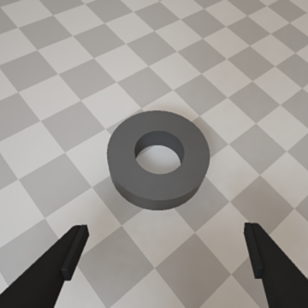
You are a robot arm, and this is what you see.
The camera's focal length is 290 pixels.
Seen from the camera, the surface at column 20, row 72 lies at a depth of 237 mm.
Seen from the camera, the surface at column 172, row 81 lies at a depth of 241 mm.
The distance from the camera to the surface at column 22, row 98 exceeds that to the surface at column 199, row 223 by 42 mm.
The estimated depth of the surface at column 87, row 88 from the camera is 233 mm.
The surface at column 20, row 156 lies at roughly 201 mm from the camera.
